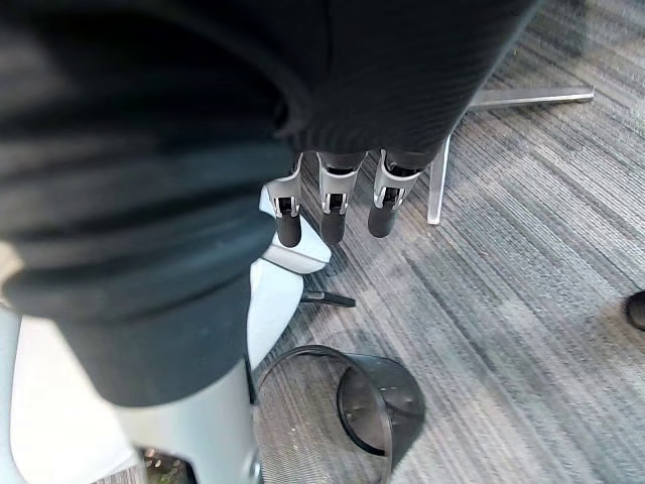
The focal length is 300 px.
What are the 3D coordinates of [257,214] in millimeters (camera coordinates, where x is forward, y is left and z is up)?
(63, 12, 8)

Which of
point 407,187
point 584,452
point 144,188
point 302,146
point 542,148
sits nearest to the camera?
point 144,188

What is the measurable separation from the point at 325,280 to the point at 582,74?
61.5 centimetres

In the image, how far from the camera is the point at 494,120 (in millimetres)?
581

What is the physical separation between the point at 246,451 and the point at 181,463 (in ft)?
0.057

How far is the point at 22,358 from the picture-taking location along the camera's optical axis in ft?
1.950

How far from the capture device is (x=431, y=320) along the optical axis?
57.1 centimetres

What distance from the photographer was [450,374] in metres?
0.530

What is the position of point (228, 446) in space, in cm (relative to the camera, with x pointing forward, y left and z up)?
(6.8, 1.9, -4.3)

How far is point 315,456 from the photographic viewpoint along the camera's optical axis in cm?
63.1

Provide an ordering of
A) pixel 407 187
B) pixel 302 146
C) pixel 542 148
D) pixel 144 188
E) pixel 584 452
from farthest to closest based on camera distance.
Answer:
1. pixel 542 148
2. pixel 584 452
3. pixel 407 187
4. pixel 302 146
5. pixel 144 188

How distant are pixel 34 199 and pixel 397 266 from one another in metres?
0.629

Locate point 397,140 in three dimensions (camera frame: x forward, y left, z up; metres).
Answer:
(0.082, -0.023, 0.031)

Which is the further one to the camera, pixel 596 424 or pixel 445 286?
pixel 445 286

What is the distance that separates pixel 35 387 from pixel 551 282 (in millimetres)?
896

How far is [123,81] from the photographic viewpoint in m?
0.039

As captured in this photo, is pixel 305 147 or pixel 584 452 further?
pixel 584 452

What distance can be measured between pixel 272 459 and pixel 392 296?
1.517ft

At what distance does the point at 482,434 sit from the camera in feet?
1.589

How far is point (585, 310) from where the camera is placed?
1.481ft

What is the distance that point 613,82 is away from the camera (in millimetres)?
488

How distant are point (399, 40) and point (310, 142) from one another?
0.029m

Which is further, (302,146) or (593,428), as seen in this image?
(593,428)
